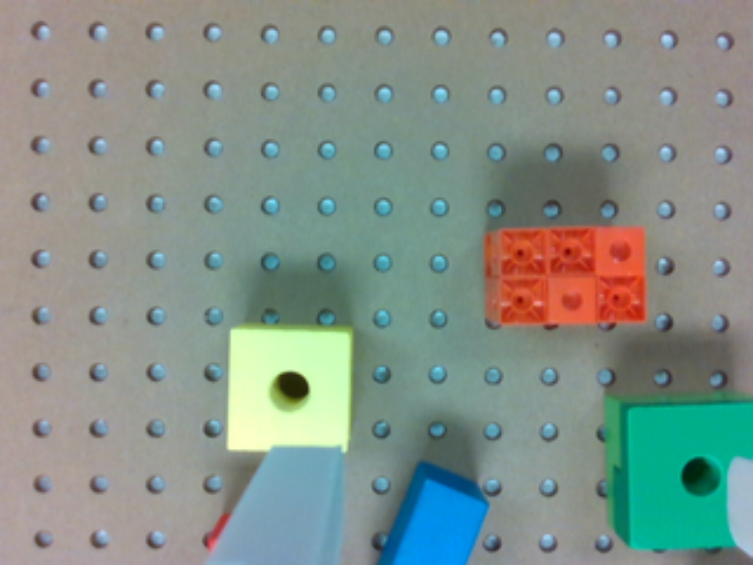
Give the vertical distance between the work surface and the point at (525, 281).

Its height is 3.6 cm.

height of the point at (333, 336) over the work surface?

Its height is 3.1 cm.

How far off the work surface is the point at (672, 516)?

Its height is 3.0 cm.

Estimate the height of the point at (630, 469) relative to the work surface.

Its height is 3.0 cm.

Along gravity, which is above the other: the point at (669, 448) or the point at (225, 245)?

The point at (669, 448) is higher.

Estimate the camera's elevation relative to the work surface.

The camera is at 32.6 cm.

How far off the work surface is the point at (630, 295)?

Its height is 3.6 cm.

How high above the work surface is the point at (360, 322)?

Its height is 0.0 cm.

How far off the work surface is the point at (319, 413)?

It's 3.1 cm up.

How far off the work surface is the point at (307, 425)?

It's 3.1 cm up.

